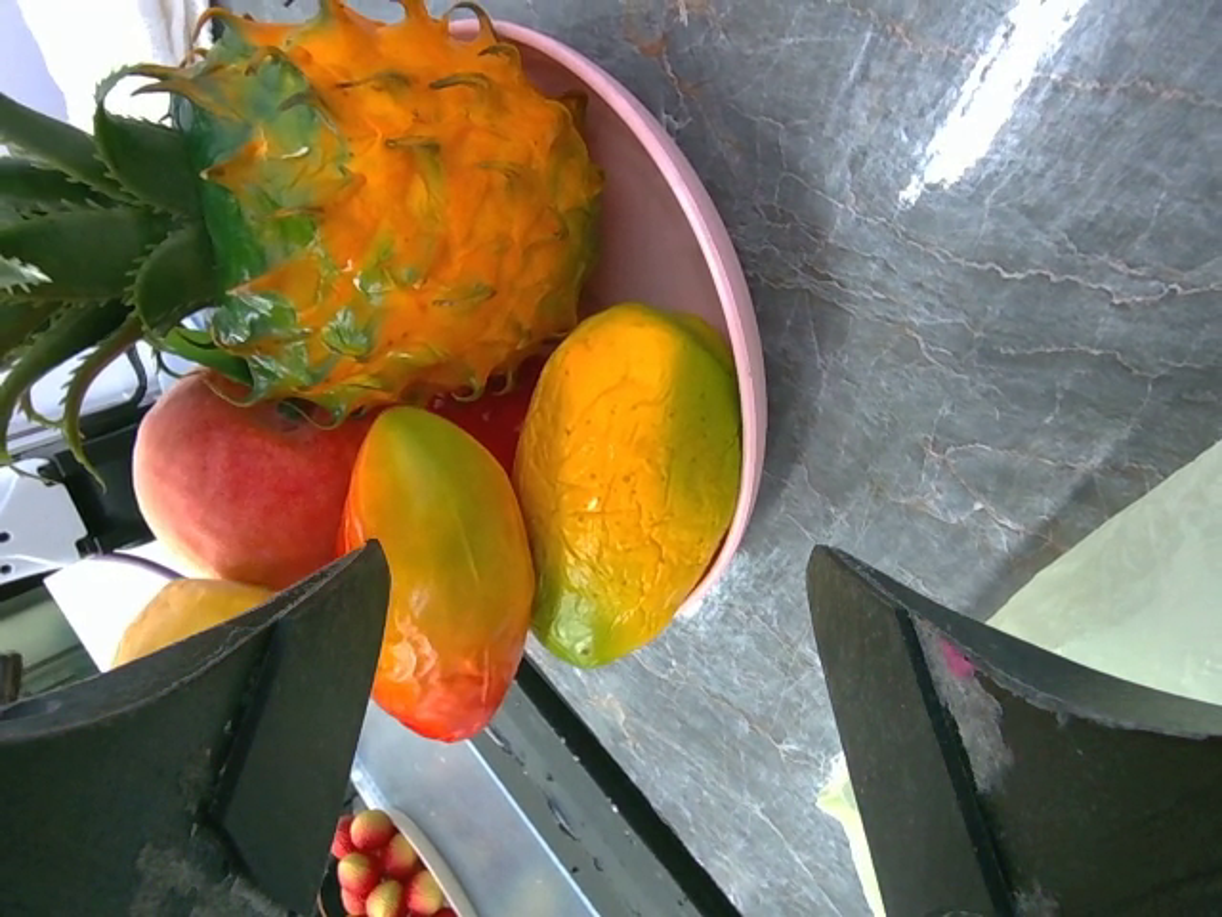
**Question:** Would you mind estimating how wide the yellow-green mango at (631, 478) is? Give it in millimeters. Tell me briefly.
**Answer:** The yellow-green mango at (631, 478) is roughly 60 millimeters across.

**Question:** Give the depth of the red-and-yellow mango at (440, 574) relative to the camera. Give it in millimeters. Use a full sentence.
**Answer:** From where the picture was taken, the red-and-yellow mango at (440, 574) is about 174 millimeters away.

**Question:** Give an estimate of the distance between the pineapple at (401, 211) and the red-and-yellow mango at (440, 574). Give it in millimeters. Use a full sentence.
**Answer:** The pineapple and the red-and-yellow mango at (440, 574) are 81 millimeters apart.

